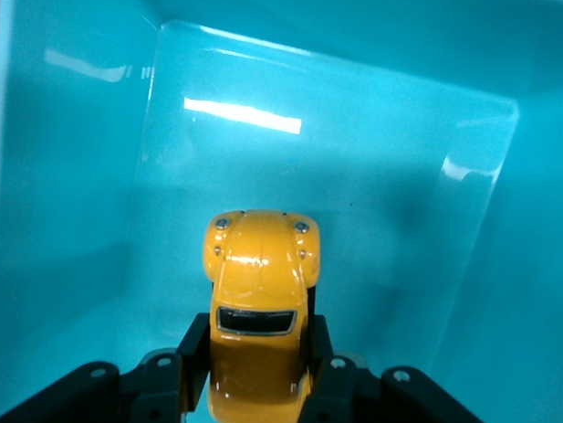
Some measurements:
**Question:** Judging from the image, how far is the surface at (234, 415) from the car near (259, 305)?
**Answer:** ~45 mm

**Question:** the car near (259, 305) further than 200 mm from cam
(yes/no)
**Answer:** no

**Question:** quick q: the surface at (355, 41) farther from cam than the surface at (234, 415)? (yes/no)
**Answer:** yes

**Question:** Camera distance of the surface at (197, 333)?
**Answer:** ~140 mm

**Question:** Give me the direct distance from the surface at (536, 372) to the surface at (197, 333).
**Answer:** ~165 mm

